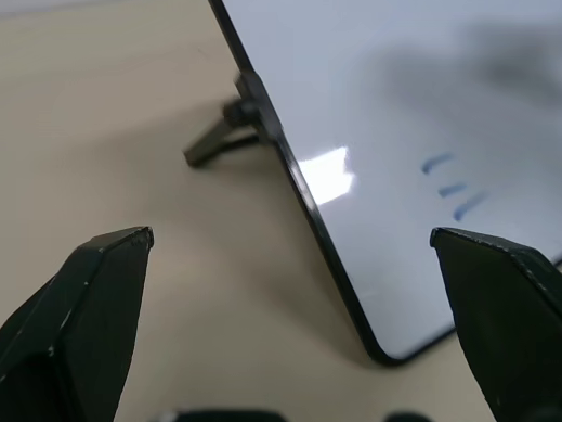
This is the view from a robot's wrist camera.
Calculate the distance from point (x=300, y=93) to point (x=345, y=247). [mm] 71 mm
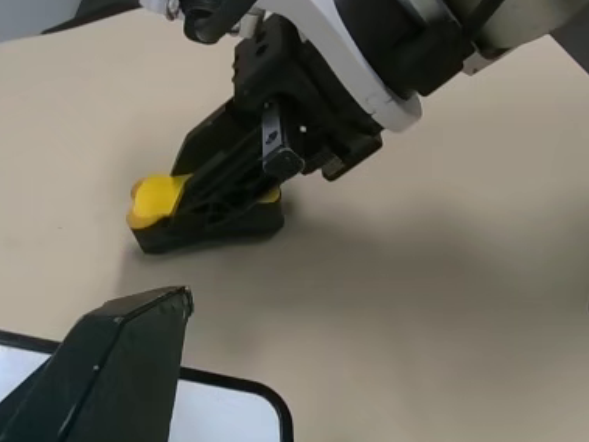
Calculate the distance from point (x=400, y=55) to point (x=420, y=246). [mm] 86 mm
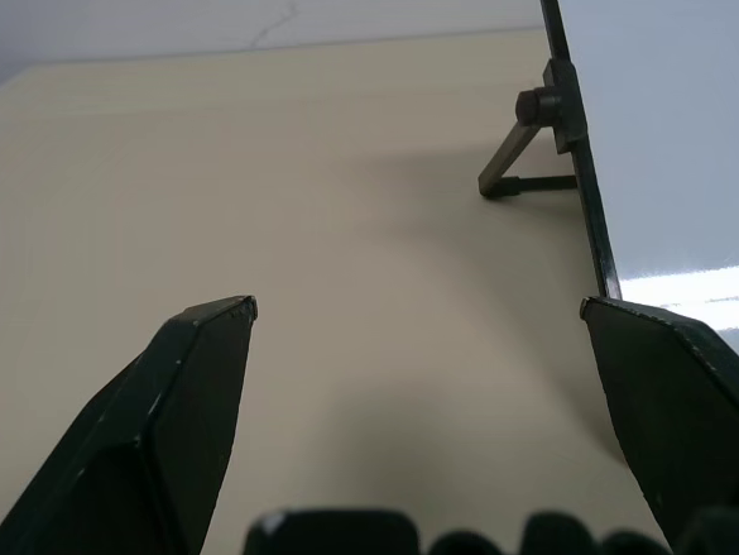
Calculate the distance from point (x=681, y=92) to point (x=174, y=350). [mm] 180 mm
